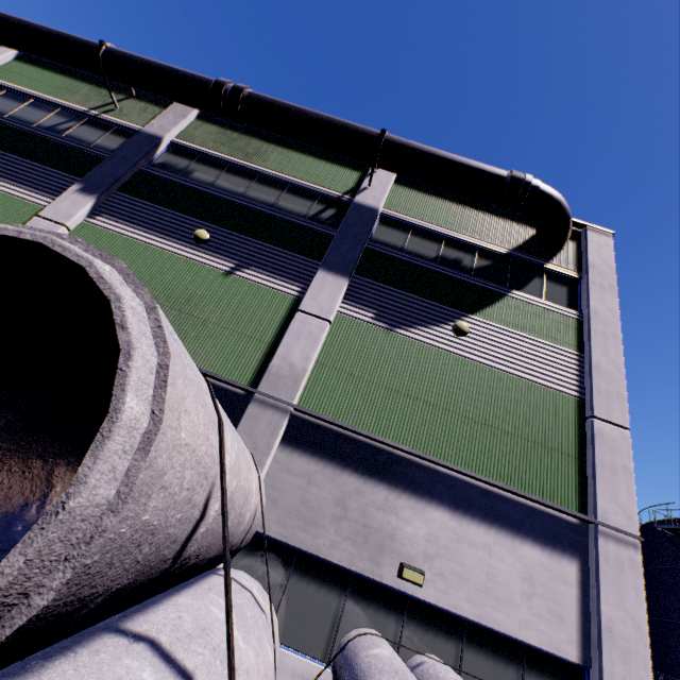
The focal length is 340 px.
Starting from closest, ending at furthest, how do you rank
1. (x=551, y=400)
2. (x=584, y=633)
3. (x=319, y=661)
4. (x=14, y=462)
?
1. (x=14, y=462)
2. (x=319, y=661)
3. (x=584, y=633)
4. (x=551, y=400)

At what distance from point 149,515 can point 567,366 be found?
1070 centimetres

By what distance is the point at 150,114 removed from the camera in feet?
42.2

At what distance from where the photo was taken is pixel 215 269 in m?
9.71

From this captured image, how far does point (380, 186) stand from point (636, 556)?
12.0 m

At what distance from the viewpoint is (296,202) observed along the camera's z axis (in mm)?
11609

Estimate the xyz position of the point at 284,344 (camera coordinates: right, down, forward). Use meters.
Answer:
(-1.40, 0.12, 8.56)

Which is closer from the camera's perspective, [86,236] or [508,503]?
[508,503]

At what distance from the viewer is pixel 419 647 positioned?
6254 millimetres

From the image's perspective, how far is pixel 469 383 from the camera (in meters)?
8.86

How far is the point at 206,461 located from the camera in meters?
2.18

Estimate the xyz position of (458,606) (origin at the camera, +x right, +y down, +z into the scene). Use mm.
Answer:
(2272, 5104, 6520)

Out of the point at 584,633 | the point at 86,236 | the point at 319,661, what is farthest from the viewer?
the point at 86,236

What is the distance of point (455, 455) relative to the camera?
26.0ft

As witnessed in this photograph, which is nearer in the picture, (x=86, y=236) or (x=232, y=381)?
(x=232, y=381)

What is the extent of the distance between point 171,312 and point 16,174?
7.44 meters

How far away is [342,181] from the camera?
12219mm

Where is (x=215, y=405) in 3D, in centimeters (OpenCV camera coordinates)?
(-96, 50, 262)

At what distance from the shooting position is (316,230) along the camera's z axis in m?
10.9

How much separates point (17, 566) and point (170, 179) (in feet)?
41.8

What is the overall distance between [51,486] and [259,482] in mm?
2563

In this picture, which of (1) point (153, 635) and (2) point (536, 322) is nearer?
(1) point (153, 635)

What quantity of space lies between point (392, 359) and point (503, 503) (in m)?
4.06
